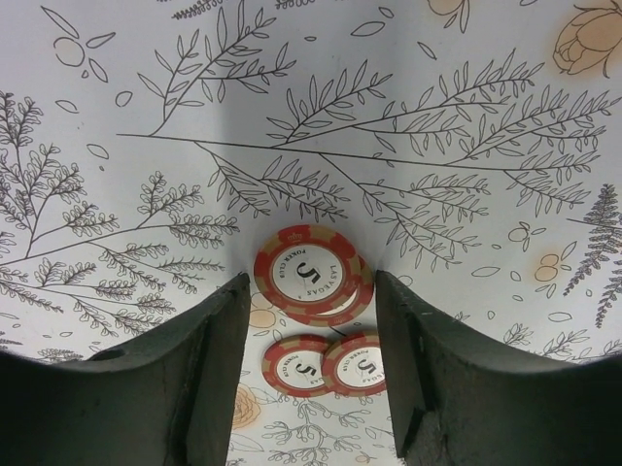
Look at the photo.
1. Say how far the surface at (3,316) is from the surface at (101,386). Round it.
16 centimetres.
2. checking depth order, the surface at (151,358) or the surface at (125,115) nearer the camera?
The surface at (151,358).
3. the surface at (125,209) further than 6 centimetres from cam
Yes.
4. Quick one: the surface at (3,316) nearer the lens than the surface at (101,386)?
No.
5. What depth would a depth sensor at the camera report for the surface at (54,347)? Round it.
17 centimetres.
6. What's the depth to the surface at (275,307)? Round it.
16 centimetres.
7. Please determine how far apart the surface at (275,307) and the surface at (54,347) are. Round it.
10 centimetres.
